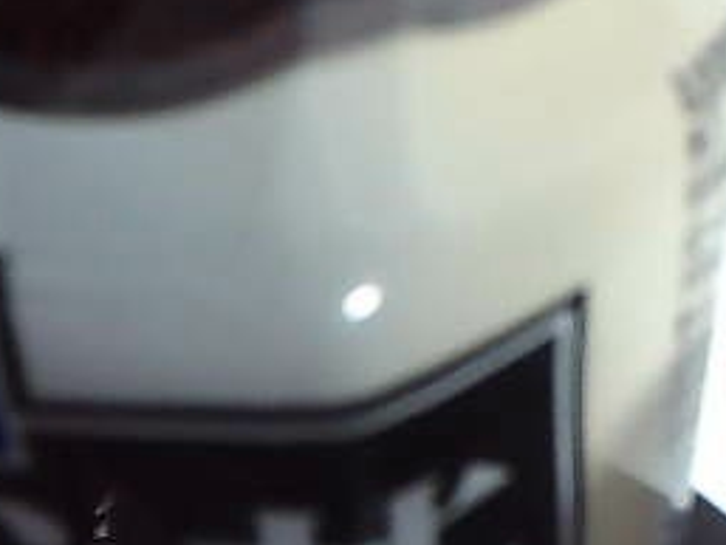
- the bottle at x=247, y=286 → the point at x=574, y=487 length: 0.8in
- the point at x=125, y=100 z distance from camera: 1.8in
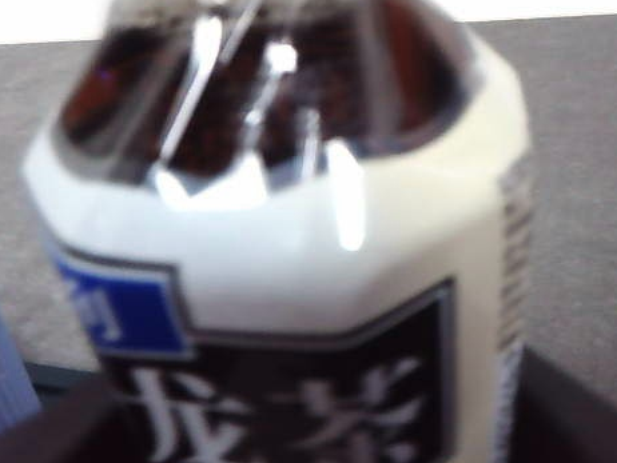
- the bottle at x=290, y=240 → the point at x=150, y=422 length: 1.3in
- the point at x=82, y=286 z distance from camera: 2.5in
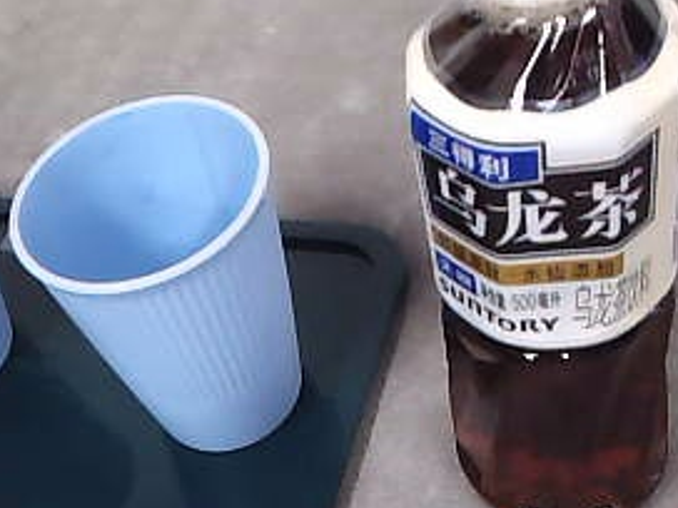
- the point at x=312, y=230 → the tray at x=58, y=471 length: 5.5in
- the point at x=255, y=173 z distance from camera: 13.5in
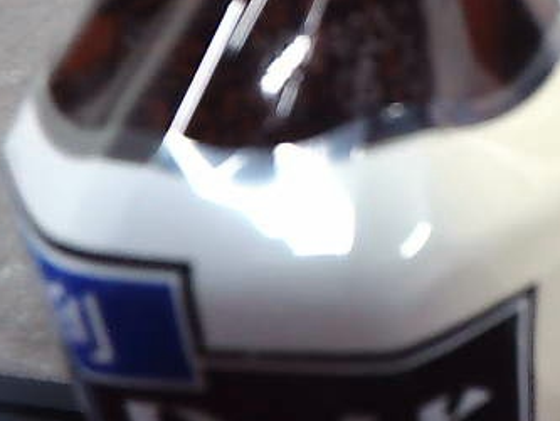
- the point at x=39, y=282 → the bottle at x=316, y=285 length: 11.2in
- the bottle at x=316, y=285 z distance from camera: 2.1in
